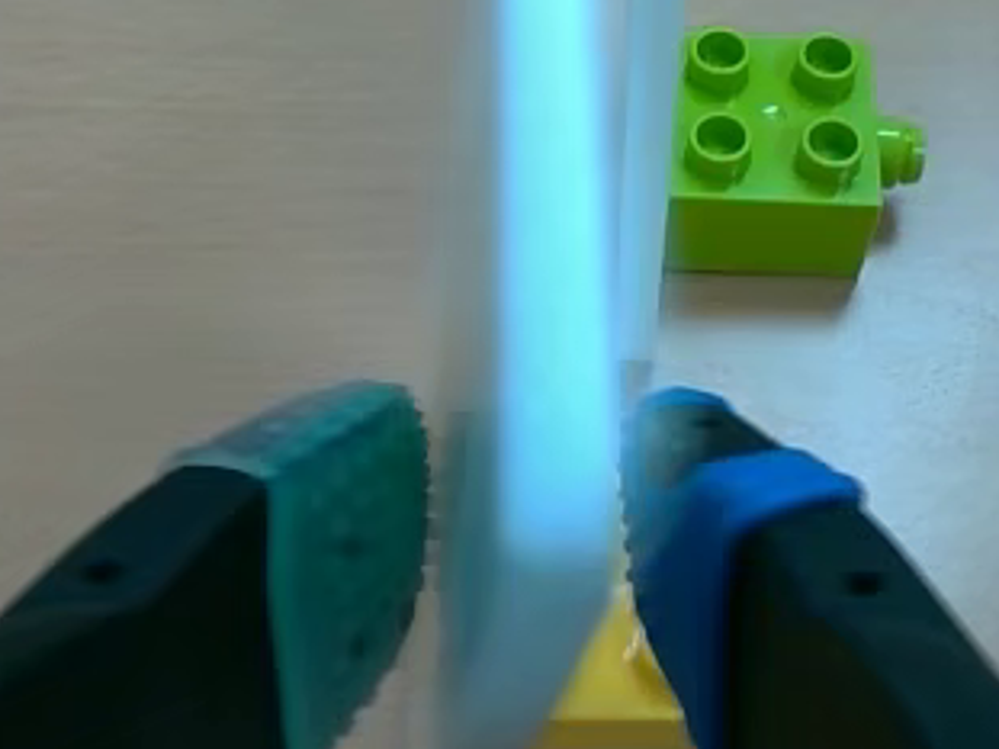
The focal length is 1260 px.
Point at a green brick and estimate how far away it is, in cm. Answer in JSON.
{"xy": [778, 197], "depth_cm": 18.2}
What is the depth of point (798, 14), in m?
0.232
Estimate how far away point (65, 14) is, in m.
0.232
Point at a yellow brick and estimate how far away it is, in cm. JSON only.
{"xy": [605, 695], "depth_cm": 15.7}
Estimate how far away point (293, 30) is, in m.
0.230
